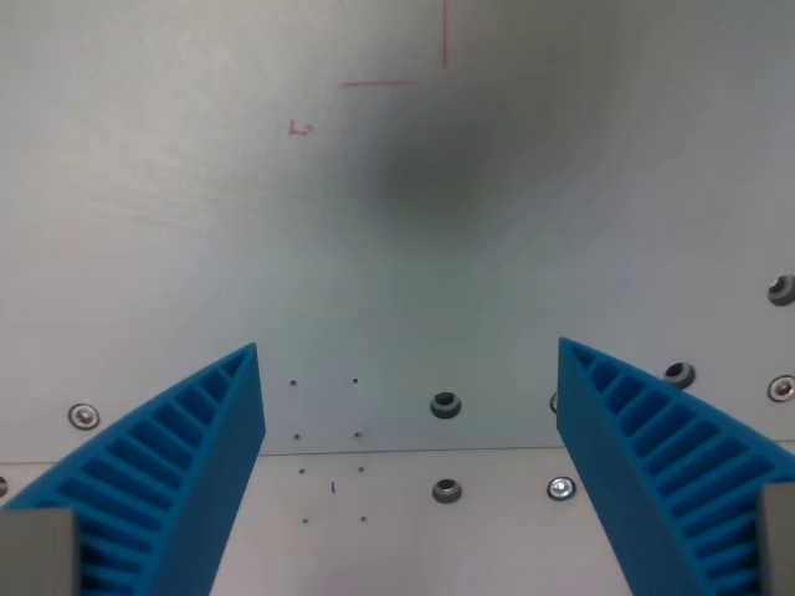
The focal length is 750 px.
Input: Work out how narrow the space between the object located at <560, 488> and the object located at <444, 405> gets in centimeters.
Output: around 8 centimetres
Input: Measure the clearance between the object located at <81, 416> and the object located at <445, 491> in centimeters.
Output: around 20 centimetres
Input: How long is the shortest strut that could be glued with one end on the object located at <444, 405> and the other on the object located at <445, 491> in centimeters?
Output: around 4 centimetres
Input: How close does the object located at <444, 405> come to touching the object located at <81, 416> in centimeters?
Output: around 19 centimetres
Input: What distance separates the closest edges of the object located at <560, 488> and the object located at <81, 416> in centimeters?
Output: around 27 centimetres
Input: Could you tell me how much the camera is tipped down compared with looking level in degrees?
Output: around 68°
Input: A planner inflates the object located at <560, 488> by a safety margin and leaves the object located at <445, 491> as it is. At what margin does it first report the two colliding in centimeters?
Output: around 5 centimetres
